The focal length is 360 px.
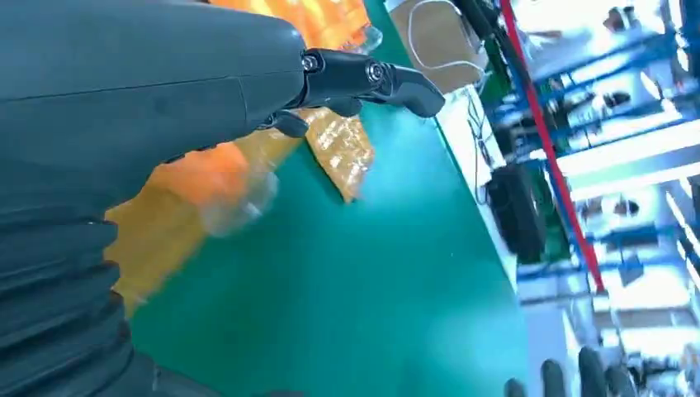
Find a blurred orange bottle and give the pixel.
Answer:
(206, 178)

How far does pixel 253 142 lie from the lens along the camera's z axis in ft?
1.151

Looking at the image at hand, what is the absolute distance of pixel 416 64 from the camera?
0.775 meters

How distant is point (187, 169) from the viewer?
28.4cm
